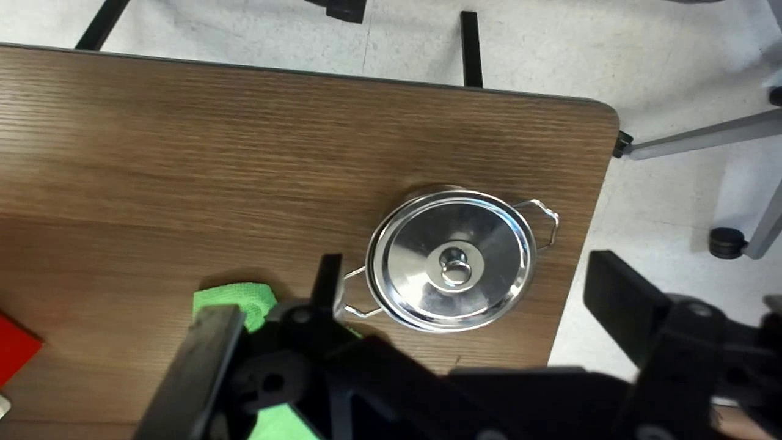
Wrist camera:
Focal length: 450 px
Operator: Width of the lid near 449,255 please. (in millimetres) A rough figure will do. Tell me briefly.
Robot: Maybe 109 mm.
